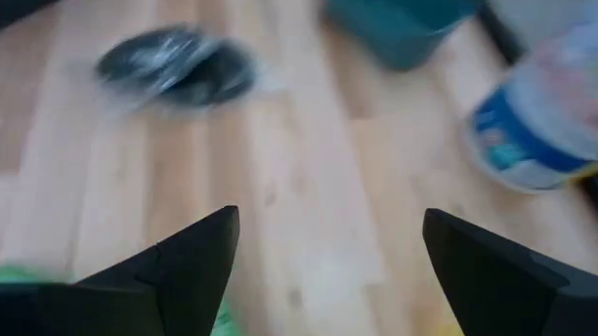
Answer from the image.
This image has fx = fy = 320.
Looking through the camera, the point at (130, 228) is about 23 cm away.
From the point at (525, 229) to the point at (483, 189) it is 5 cm.
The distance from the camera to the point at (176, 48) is 28 cm.
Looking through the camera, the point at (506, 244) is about 8 cm away.
